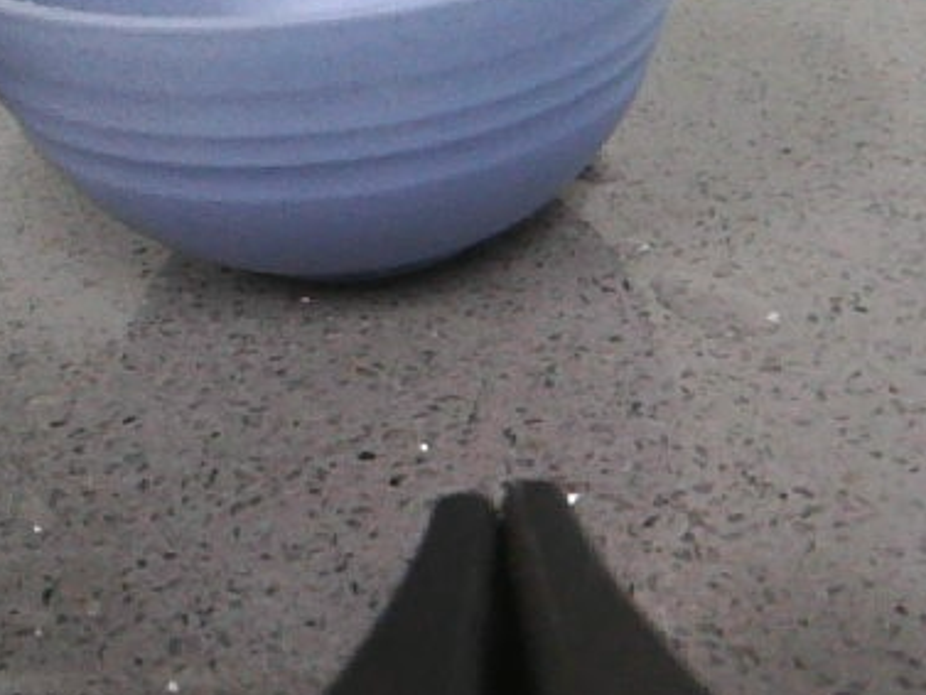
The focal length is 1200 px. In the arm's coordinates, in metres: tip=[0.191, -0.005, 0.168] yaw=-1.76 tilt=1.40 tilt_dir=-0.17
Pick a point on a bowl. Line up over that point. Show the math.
Bowl: pixel (313, 33)
Going straight down, the gripper lands: below the picture
Error right in the picture ≈ -0.026 m
Error up in the picture ≈ 0.088 m
Picture right, in the arm's axes = (cos(yaw), sin(yaw)) = (cos(-1.76), sin(-1.76)) = (-0.188, -0.982)
Picture up, in the arm's axes = (-sin(yaw), cos(yaw)) = (0.982, -0.188)
Move = error right · picture right + error up · picture up = -0.026 · (-0.188, -0.982) + 0.088 · (0.982, -0.188) = (0.091, 0.009) m
Goal = tip + move = (0.191, -0.005) + (0.091, 0.009) = (0.282, 0.004) m
Length of the move = √(0.091² + 0.009²) = 0.091 m
Lined up before the move (within 0.02 m)? 0.091 ≥ 0.02, so no
